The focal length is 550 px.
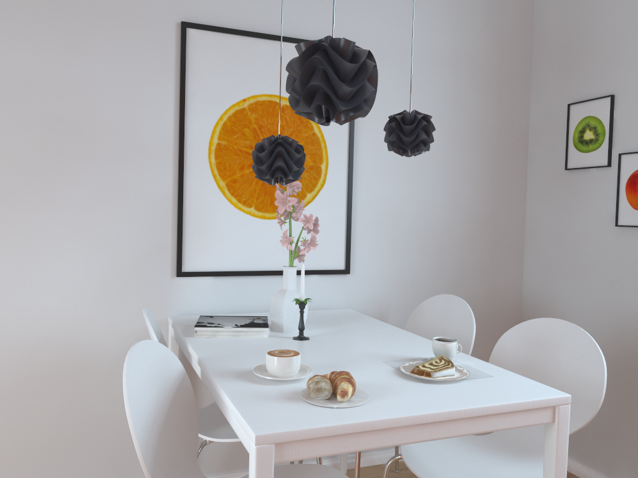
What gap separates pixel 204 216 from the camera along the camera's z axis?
7.66 ft

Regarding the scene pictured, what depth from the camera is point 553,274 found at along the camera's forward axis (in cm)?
279

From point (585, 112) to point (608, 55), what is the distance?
0.26 m

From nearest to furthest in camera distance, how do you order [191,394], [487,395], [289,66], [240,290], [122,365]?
[487,395] < [191,394] < [289,66] < [122,365] < [240,290]

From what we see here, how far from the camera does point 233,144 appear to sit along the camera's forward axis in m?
2.36

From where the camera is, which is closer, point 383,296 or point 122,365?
point 122,365

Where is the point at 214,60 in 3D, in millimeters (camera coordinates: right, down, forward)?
(-369, -724, 2321)

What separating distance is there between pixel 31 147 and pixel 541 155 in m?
2.40

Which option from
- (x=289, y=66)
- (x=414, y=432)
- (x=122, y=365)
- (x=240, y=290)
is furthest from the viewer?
(x=240, y=290)

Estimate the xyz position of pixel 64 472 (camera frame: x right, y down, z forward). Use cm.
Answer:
(-94, 95, 219)

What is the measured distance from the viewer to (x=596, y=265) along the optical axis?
255 centimetres

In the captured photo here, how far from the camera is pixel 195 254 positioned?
7.63 feet

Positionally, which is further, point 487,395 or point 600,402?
point 600,402

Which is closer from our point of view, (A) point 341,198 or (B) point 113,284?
(B) point 113,284

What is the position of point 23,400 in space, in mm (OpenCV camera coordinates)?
(-1070, 645, 2122)

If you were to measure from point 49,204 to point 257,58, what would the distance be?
1.04 metres

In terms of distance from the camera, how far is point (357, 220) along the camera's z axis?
2.61 m

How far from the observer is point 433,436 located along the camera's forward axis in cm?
126

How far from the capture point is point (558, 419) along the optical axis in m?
1.39

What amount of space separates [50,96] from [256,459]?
165 cm

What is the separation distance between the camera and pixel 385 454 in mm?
2706

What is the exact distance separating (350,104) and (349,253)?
100 cm

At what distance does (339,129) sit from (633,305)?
4.89ft
